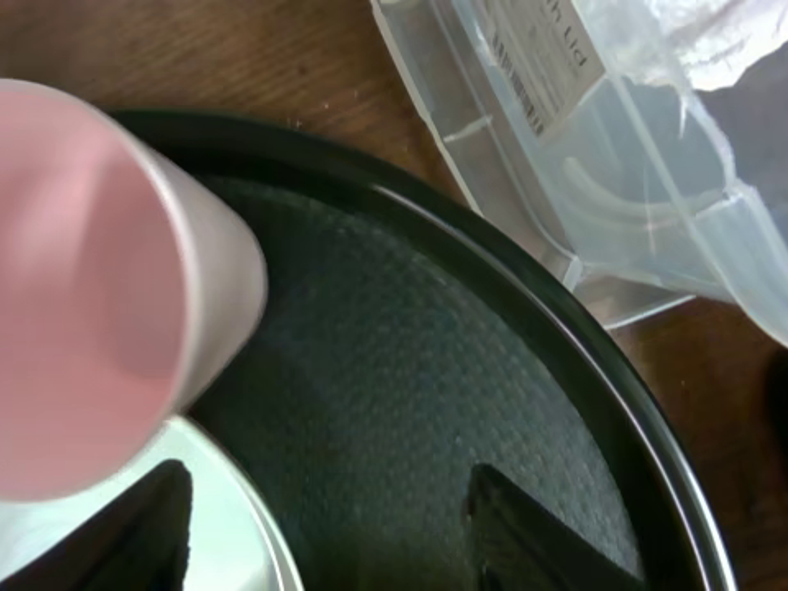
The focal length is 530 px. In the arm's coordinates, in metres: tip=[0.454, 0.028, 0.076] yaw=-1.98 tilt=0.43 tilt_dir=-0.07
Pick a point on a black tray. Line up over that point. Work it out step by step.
Black tray: pixel (424, 366)
Spot straight below the gripper: (361, 396)
Offset right in the image ≈ 0.021 m
Offset up in the image ≈ 0.010 m
Image right, in the arm's axes = (cos(yaw), sin(yaw)) = (cos(-1.98), sin(-1.98)) = (-0.398, -0.917)
Image up, in the arm's axes = (-sin(yaw), cos(yaw)) = (0.917, -0.398)
Move = offset right * image right + offset up * image up = 0.021 * (-0.398, -0.917) + 0.010 * (0.917, -0.398) = (0.001, -0.023) m
Target = tip + move = (0.454, 0.028) + (0.001, -0.023) = (0.455, 0.005) m
Distance to move = sqrt(0.001^2 + (-0.023)^2) = 0.023 m
Lined up before moving (within 0.02 m)? 0.023 >= 0.02, so no
